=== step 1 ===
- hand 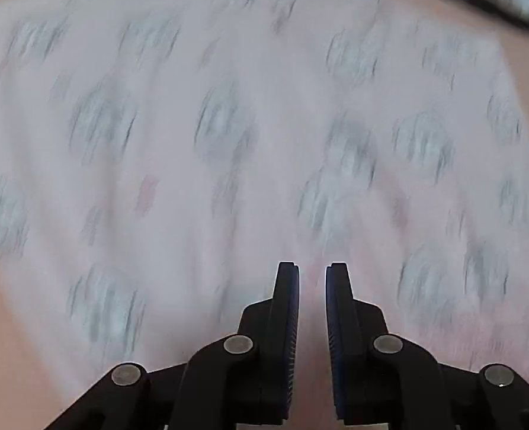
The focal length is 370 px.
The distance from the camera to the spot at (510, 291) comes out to 0.210 m.
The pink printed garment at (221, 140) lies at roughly 0.202 m from the camera.
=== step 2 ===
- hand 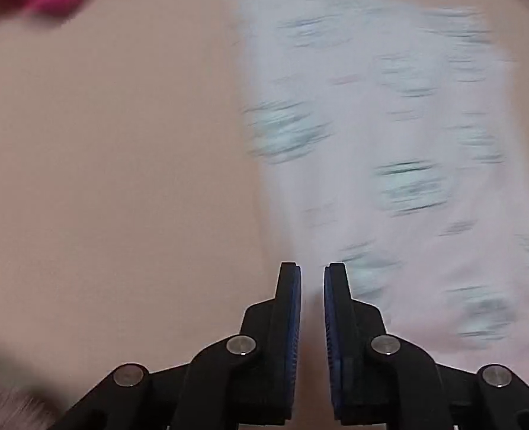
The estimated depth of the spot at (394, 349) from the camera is 0.079 m.
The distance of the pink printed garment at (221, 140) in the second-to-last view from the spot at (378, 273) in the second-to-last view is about 0.116 m.
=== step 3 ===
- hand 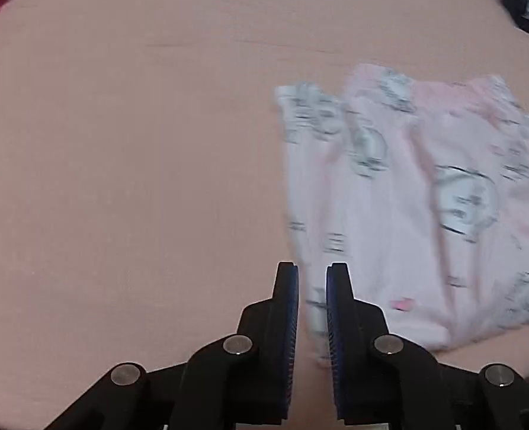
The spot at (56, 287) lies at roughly 0.171 m from the camera.
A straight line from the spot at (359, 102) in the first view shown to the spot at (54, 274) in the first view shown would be 0.216 m long.
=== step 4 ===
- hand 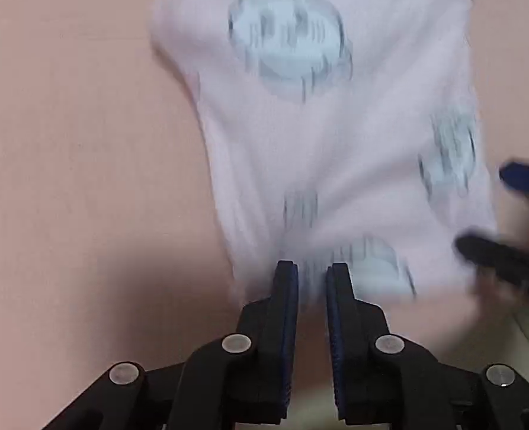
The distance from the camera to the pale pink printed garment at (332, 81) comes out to 0.130 m.
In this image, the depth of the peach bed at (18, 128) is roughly 0.121 m.
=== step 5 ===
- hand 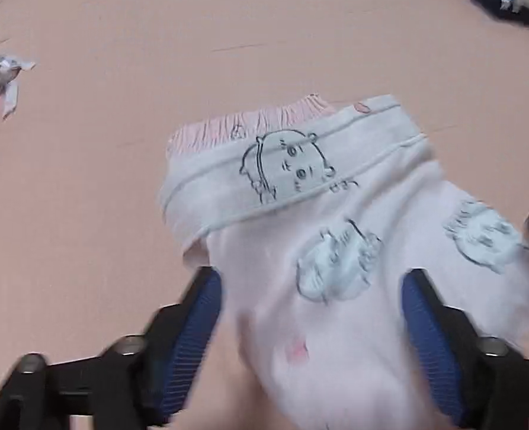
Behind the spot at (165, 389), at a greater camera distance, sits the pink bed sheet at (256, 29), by 0.281 m.
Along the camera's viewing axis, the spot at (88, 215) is 0.235 m out.
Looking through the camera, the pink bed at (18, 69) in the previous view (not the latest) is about 0.123 m away.
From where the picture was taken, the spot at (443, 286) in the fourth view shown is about 0.149 m away.
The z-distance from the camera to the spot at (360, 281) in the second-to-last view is 0.132 m.
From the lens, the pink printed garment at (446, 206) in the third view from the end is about 0.191 m away.
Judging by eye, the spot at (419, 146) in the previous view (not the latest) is 0.137 m from the camera.
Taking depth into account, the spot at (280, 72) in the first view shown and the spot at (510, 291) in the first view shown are 0.222 m apart.
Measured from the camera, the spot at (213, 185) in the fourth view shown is 0.132 m away.
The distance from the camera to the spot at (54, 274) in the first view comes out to 0.163 m.
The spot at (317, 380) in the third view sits 0.171 m from the camera.
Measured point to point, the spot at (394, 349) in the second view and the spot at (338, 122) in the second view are 0.164 m apart.
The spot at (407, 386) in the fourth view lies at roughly 0.063 m from the camera.
